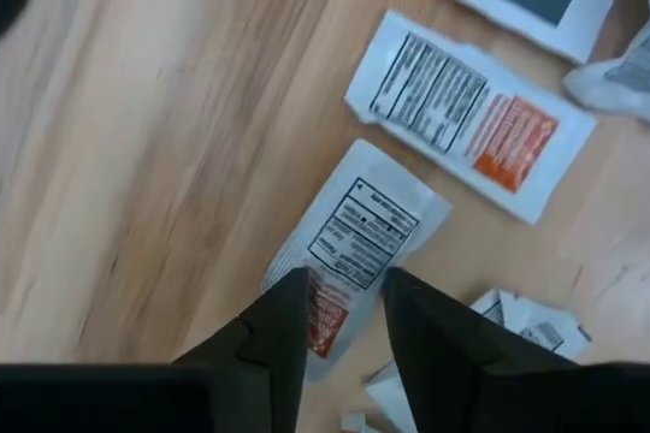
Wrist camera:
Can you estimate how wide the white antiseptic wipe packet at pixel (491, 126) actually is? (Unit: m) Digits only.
0.027

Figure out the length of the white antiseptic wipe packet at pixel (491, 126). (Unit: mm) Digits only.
57

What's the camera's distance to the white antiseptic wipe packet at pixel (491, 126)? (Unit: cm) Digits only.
9.2

